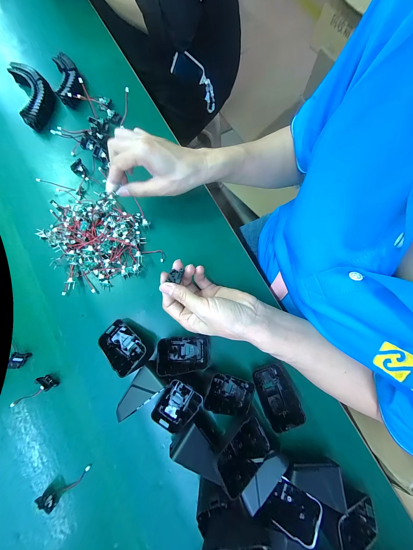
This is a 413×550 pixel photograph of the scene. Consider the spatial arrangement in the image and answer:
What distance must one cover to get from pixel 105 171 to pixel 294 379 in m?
0.442

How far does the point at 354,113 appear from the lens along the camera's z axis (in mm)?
148

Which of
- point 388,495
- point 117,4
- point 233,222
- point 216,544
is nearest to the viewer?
point 216,544

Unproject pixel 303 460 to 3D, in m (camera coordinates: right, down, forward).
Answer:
(0.118, 0.225, 0.232)

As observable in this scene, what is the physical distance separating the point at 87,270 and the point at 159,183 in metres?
0.160

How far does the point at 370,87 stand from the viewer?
0.135 m

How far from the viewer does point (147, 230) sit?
0.303 metres

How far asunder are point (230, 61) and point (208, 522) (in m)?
1.031

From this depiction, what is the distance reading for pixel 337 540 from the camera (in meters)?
0.206

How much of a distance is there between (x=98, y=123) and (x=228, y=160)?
24.9 centimetres

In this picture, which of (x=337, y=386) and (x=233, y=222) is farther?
(x=233, y=222)

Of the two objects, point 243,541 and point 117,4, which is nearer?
point 243,541

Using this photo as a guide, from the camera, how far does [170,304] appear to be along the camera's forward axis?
0.817 feet

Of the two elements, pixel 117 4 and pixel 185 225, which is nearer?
pixel 185 225

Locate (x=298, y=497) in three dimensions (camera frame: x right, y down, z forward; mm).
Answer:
(110, 264, 227)

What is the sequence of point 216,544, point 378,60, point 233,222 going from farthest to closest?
point 233,222 → point 216,544 → point 378,60

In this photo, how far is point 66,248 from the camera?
10.98 inches

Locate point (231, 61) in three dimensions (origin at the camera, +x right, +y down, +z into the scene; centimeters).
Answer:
(7.7, -67.4, 60.6)

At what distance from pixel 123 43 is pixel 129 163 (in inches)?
17.08

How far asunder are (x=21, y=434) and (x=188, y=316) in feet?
0.909

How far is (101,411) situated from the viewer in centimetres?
24.7

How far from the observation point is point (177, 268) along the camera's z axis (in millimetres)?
239

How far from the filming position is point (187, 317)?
0.240 meters
